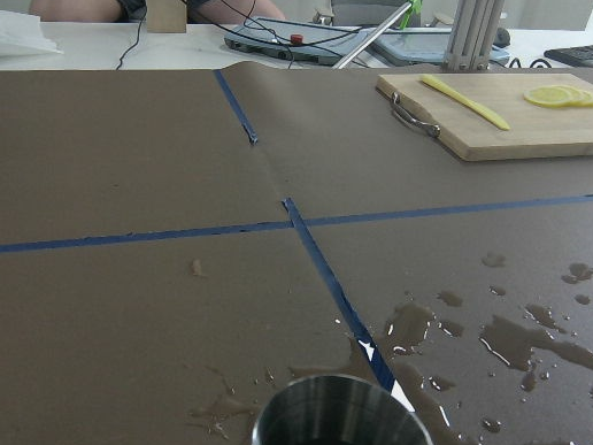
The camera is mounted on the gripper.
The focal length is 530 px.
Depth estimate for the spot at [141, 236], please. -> about 403 millimetres
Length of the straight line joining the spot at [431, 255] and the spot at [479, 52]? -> about 526 millimetres
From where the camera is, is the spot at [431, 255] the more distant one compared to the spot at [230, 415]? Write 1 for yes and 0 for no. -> 1
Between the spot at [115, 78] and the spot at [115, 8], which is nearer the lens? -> the spot at [115, 78]
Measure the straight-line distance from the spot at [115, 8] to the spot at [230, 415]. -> about 1375 millimetres
